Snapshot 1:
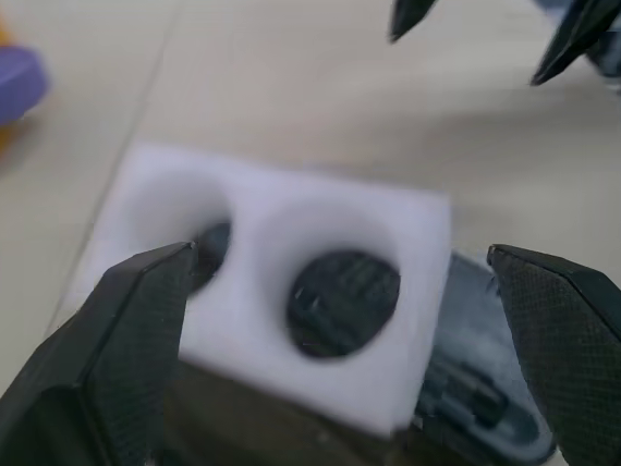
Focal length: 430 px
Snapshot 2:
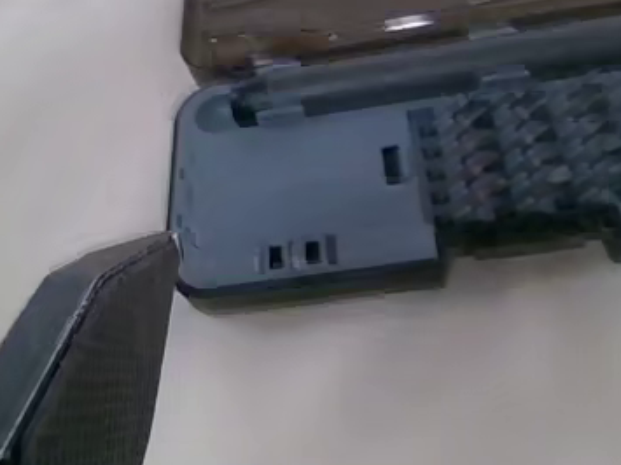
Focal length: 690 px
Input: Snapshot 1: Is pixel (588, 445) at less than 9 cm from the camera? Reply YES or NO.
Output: YES.
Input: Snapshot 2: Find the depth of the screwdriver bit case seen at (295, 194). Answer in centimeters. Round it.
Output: ~21 cm.
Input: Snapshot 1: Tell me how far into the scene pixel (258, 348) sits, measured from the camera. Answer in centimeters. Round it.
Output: ~15 cm.
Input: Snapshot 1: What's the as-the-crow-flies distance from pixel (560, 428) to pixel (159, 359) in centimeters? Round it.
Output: ~7 cm.
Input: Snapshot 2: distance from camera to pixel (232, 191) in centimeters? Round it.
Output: ~21 cm.
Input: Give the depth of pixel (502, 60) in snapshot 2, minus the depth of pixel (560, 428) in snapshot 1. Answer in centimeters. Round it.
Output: 15 cm.
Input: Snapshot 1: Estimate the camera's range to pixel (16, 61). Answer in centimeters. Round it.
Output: ~30 cm.
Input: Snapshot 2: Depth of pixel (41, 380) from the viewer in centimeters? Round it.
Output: ~6 cm.
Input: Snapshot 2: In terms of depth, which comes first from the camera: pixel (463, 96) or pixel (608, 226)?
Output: Pixel (608, 226).
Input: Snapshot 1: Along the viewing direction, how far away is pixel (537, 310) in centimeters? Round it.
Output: ~8 cm.
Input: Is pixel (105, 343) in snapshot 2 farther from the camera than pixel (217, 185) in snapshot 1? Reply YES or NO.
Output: NO.
